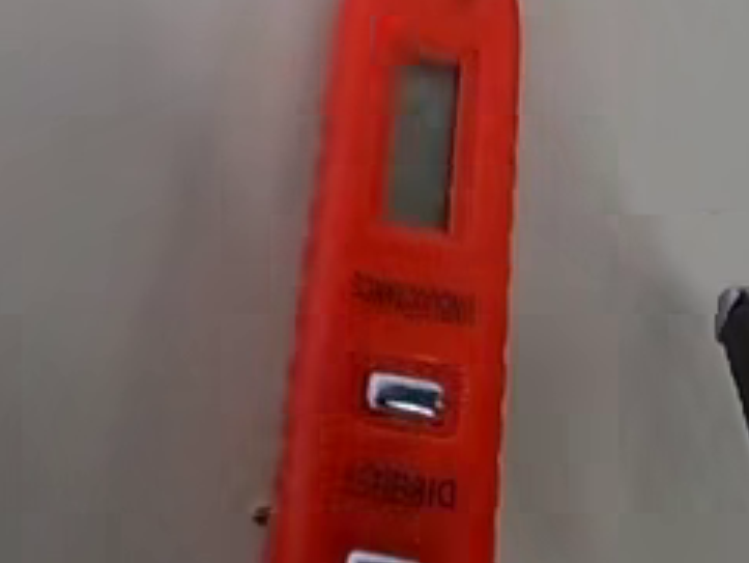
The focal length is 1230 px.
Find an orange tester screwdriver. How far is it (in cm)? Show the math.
Pixel: (424, 185)
Edge pixels: (324, 120), (515, 141)
Apparent size = √((515 - 324)² + (141 - 120)²) = 192 px
Physical size ≈ 1.6 cm
Depth = focal length × physical size / apparent size = 1230 × 1.6 / 192 = 10.2 cm
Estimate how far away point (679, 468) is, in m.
0.104
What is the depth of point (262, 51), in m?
0.112
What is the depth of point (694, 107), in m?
0.115
